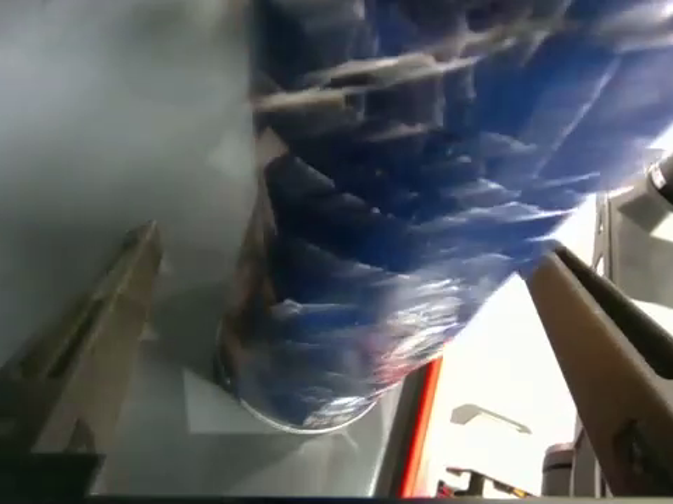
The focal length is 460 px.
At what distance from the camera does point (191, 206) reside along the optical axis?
188 mm

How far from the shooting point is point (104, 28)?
0.244 meters

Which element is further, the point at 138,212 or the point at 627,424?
the point at 138,212

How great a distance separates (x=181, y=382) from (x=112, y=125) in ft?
0.418

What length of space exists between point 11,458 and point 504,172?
0.250 feet

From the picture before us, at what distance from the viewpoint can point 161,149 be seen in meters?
0.203

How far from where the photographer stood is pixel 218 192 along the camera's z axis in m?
0.194

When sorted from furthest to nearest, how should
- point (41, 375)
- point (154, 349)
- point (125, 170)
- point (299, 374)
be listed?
1. point (125, 170)
2. point (154, 349)
3. point (299, 374)
4. point (41, 375)

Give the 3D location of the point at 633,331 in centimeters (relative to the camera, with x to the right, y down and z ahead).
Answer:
(5.5, 1.5, 9.0)

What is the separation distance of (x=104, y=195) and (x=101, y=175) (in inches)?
0.44

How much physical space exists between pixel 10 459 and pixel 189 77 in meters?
0.210

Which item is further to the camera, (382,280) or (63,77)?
(63,77)

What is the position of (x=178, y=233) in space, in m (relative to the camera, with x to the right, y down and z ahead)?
(-0.063, -0.007, 0.179)

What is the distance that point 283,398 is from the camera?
124mm

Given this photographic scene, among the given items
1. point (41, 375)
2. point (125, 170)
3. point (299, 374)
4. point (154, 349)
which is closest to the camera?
point (41, 375)

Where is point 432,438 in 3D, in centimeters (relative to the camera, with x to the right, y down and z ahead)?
(3.1, 6.1, 15.2)

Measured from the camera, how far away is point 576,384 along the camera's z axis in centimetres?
9.9

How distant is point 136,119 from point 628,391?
0.210 metres

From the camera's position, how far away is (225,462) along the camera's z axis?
13.8cm

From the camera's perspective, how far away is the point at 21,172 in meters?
0.184

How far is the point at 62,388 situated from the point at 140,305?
37 mm

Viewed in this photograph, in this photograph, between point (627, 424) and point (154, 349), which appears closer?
point (627, 424)

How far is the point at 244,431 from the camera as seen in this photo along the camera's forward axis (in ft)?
0.472
